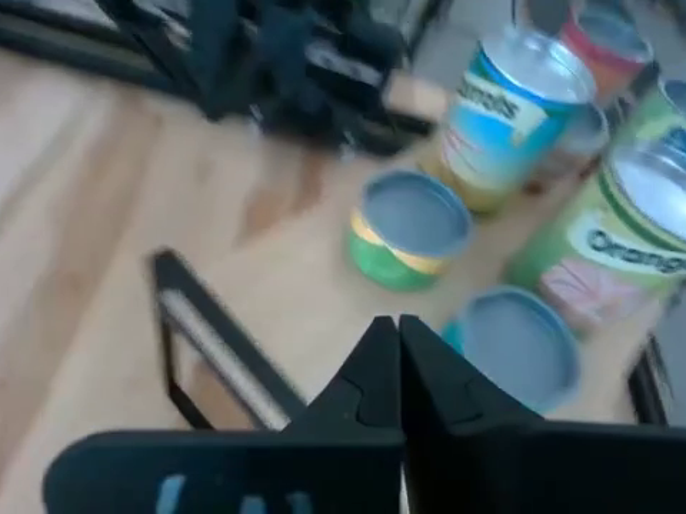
For this image, is the taller blue-and-white can at x=510, y=100 less than 0.5 m away from the camera?
[a] Yes
[b] No
[a]
Find the real distance, not the image one, between the low yellow-green can at x=410, y=230 and the taller blue-and-white can at x=510, y=100.
[a] 0.081 m
[b] 0.043 m
[a]
Tell me the distance between the camera and the spot at x=473, y=266.
[a] 0.190 m
[b] 0.280 m
[b]
Depth estimate for the low yellow-green can at x=410, y=230, please.
[a] 0.238 m
[b] 0.139 m
[a]
How far is the low blue can at x=518, y=343 from where the picture was taken?
[a] 0.236 m
[b] 0.054 m
[c] 0.113 m
[a]
Can you estimate how far the low blue can at x=518, y=343 is from the spot at x=563, y=160?
[a] 0.299 m
[b] 0.629 m
[c] 0.068 m
[d] 0.143 m
[d]
